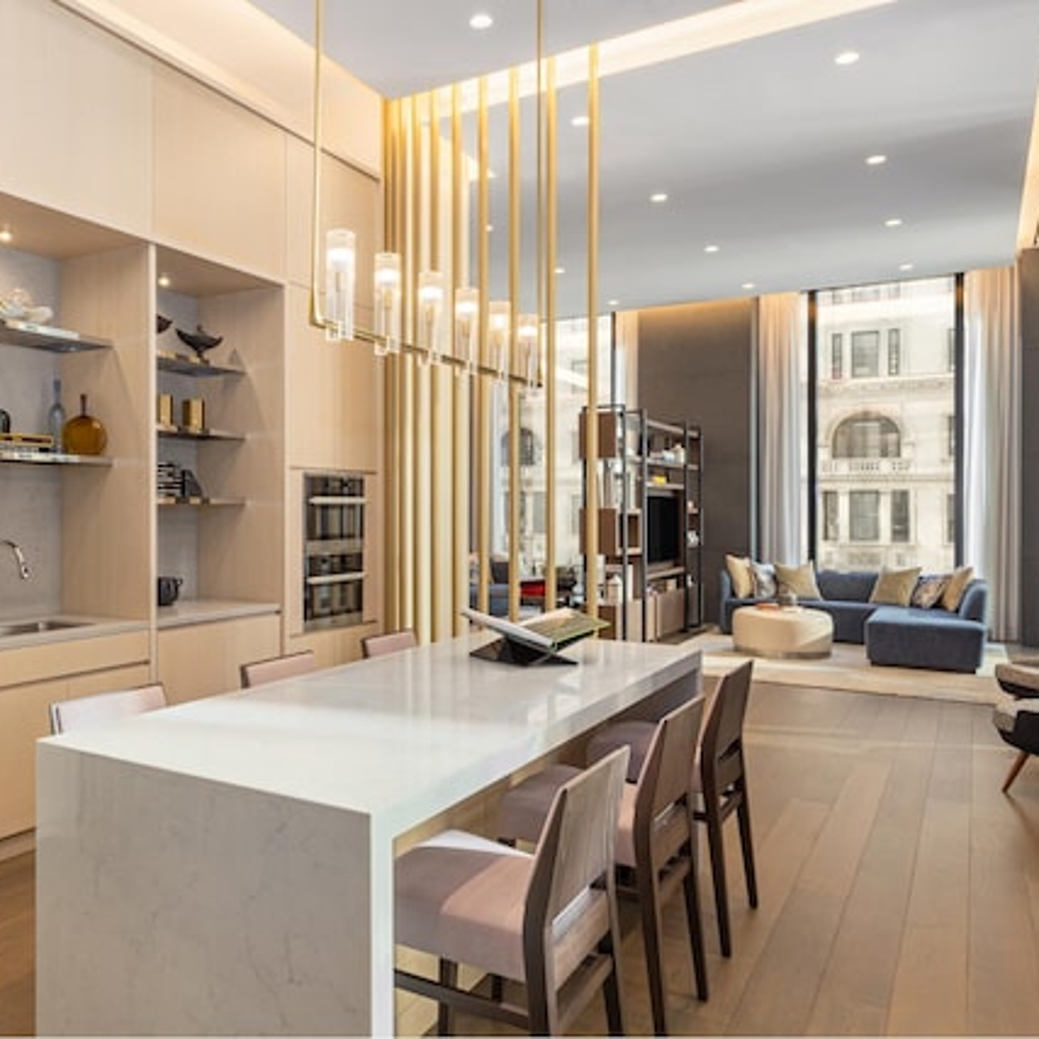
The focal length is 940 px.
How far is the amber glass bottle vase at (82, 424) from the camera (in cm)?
418.0
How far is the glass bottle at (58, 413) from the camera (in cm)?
427.5
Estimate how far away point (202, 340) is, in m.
4.738
